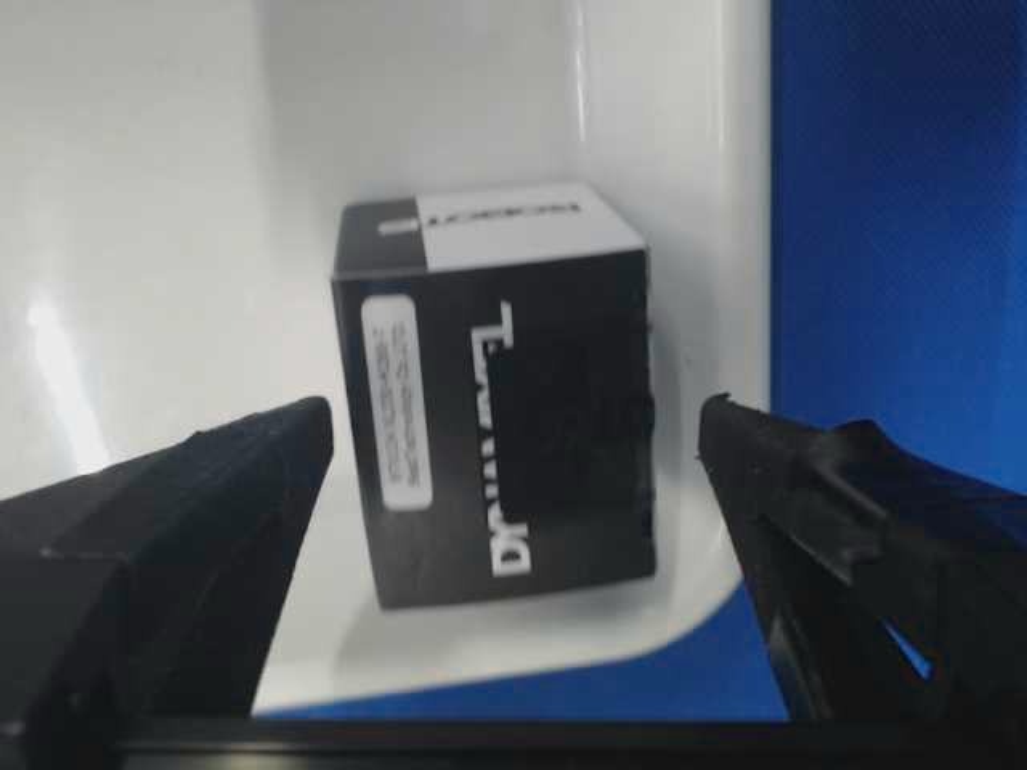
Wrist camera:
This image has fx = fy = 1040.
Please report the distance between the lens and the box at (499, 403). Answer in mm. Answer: 147 mm
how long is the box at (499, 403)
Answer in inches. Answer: 2.7 in
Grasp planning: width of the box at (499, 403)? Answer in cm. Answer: 4.3 cm
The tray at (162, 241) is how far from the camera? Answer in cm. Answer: 19.8 cm
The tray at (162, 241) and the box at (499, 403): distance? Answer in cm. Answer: 8.8 cm
